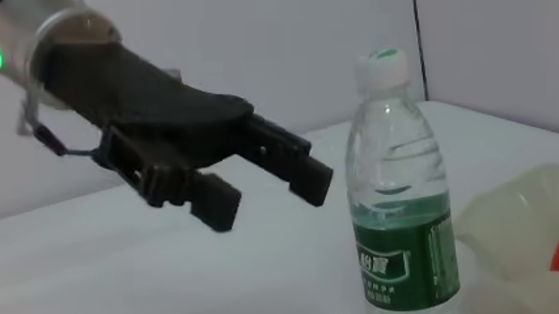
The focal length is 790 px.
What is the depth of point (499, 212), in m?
0.533
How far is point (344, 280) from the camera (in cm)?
58.4
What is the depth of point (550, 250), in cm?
53.2
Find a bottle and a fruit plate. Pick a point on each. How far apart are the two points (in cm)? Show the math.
Bottle: pixel (397, 185), depth ≈ 44.5 cm
Fruit plate: pixel (513, 225), depth ≈ 53.4 cm
Gap in the image plane ≈ 9.4 cm
Depth gap = 53.4 - 44.5 = 8.9 cm
Total distance = √(gap in the image plane² + depth gap²) = √(9.4² + 8.9²) = 12.9 cm
